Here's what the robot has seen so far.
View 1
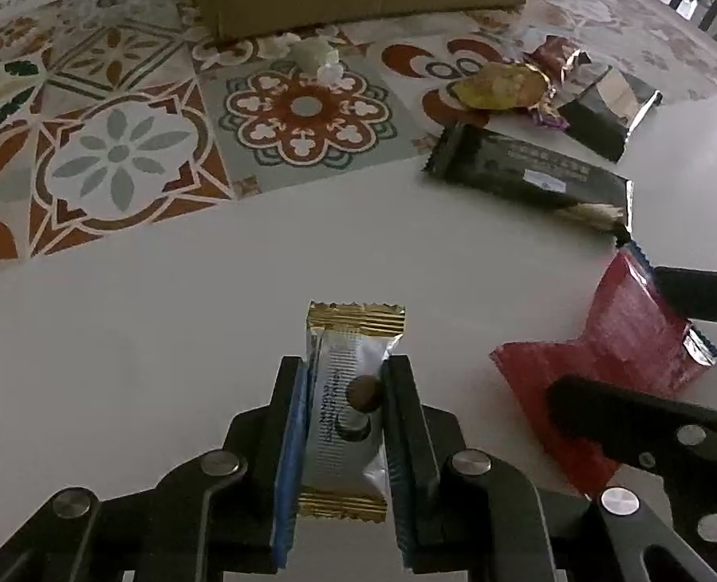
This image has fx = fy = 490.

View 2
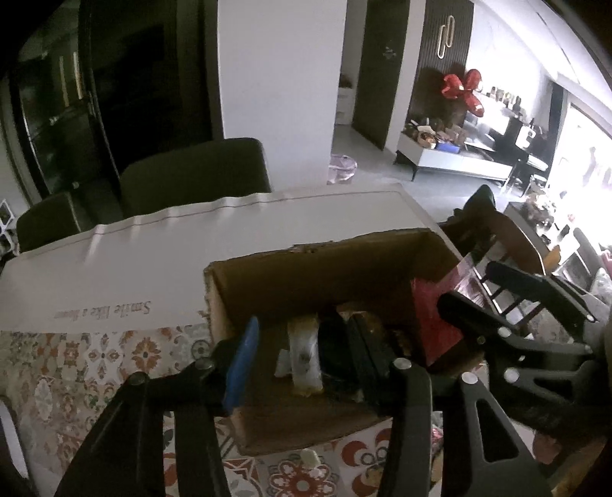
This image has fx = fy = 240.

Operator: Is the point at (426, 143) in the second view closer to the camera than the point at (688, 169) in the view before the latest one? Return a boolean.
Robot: false
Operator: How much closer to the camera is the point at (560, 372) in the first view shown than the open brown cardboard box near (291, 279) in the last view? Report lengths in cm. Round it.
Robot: 9 centimetres
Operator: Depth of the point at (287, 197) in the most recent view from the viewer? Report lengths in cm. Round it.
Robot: 50 centimetres
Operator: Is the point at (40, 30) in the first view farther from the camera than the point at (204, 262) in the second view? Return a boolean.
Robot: false
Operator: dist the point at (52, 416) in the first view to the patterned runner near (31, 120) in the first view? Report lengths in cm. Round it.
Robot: 17 centimetres
